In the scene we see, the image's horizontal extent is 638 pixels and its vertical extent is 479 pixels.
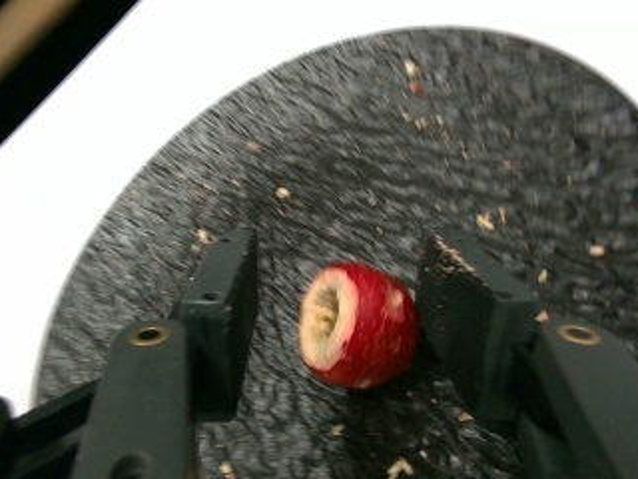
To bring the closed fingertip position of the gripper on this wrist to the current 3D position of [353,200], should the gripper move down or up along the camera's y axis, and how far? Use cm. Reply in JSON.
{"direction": "up", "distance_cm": 2.2}

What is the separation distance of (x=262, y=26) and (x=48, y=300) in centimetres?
21.9

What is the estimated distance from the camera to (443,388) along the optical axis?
4.11 inches

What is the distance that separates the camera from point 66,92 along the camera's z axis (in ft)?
1.382

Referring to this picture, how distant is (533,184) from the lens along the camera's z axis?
0.388 feet

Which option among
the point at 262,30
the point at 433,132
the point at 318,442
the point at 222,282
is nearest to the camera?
the point at 222,282

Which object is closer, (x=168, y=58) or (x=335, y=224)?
(x=335, y=224)

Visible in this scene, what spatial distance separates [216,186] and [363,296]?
118mm

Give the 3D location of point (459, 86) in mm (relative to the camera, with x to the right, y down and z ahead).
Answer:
(48, -52, 149)

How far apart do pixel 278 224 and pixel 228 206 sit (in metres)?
0.030

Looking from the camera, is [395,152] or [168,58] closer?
[395,152]

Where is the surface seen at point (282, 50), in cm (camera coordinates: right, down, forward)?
(-2.3, -11.5, 26.3)

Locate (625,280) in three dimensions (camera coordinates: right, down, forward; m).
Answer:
(0.065, 0.009, 0.093)

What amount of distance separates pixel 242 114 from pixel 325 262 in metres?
0.095

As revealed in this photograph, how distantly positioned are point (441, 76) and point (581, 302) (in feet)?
0.307

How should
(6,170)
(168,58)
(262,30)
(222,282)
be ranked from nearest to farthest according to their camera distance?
(222,282)
(262,30)
(168,58)
(6,170)

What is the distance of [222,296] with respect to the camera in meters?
0.075

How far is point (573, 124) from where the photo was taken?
0.118m

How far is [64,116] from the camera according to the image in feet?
1.252

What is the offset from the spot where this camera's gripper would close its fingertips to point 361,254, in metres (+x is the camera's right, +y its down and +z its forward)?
(0.008, -0.004, 0.026)

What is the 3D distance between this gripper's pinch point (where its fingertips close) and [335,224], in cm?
4.1

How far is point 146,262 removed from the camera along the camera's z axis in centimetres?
18.1

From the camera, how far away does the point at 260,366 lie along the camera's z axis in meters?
0.133

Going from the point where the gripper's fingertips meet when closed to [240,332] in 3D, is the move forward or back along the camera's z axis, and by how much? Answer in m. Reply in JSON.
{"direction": "back", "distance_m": 0.032}

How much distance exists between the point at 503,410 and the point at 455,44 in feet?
0.423

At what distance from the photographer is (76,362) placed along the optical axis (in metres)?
0.158

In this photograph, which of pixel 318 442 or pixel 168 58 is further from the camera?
pixel 168 58
